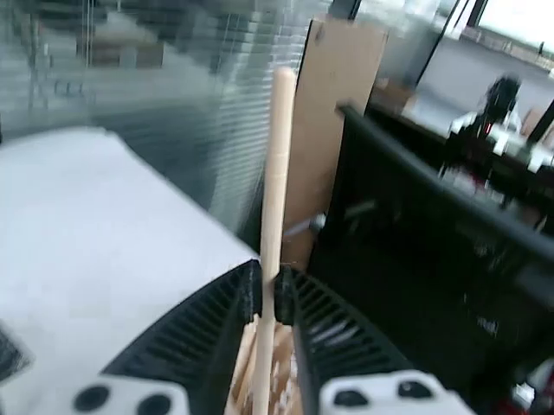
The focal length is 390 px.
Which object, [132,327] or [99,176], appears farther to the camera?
[99,176]

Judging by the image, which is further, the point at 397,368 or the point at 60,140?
the point at 60,140

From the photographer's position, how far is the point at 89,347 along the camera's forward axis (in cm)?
38.3

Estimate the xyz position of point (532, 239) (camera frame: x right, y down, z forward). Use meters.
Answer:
(0.314, 0.041, 0.496)

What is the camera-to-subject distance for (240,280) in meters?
0.122

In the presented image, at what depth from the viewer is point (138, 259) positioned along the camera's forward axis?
0.486m

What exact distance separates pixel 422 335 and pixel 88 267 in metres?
0.553

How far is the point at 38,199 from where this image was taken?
0.512m

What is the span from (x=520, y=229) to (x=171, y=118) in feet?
2.302

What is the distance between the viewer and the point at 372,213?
0.696 meters

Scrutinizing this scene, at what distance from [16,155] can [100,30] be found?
0.841 feet

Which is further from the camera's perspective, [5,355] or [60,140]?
[60,140]

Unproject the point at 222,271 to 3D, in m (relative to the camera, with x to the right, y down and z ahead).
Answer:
(-0.082, 0.084, 0.508)

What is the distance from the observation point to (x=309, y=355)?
90mm

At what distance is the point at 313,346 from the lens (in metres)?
0.093

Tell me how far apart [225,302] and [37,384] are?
333 mm

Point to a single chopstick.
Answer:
(275,173)

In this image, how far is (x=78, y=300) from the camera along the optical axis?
41.9cm
